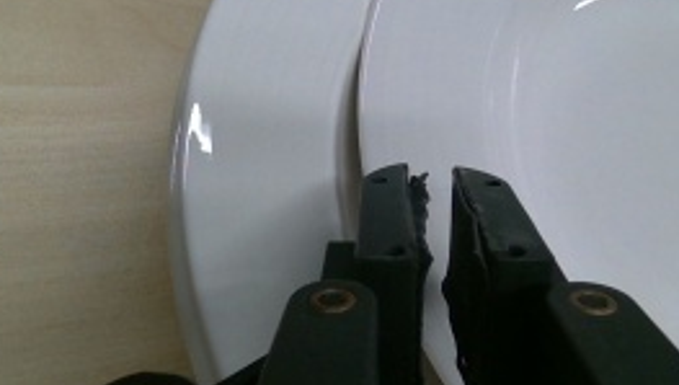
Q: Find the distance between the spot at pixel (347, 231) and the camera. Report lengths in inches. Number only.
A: 3.7
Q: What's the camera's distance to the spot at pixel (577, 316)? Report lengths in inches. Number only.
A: 2.6
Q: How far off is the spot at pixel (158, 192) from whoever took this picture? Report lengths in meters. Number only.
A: 0.135
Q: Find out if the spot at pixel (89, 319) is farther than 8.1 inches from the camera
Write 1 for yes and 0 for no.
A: 0
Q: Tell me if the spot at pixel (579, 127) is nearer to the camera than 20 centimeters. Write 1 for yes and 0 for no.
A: 1
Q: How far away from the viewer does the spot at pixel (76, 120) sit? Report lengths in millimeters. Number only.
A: 134
